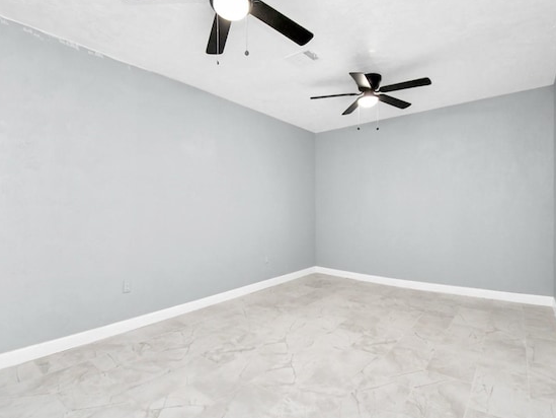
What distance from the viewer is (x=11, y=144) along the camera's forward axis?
2.57 metres

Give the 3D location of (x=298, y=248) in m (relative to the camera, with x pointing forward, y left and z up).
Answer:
(5.68, -0.38, -0.73)

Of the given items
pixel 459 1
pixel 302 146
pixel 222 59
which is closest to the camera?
pixel 459 1

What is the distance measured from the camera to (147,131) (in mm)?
3469

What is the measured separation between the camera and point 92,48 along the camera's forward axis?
3.02 m

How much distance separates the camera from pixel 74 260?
2.90 meters

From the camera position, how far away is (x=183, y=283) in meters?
3.79

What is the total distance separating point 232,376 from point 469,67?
390cm

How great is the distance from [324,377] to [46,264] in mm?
2562

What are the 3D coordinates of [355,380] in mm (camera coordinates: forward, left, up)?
(2255, -580, -1273)

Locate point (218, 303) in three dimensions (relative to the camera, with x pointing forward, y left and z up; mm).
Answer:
(4138, 805, -1279)

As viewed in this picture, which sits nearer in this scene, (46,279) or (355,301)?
(46,279)

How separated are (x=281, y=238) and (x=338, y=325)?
2.17m

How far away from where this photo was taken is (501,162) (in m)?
4.16

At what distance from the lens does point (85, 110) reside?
3.00 metres

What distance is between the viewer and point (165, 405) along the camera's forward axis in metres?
2.01

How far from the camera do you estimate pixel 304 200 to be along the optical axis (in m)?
5.85

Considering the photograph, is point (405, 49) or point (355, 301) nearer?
point (405, 49)

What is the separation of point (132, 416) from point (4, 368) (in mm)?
1438

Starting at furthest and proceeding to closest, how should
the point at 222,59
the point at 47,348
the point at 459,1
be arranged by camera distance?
the point at 222,59 > the point at 47,348 > the point at 459,1

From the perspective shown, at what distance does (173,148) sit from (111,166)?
2.49 feet

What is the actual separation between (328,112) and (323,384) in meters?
3.89

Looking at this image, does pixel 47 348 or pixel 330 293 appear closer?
pixel 47 348
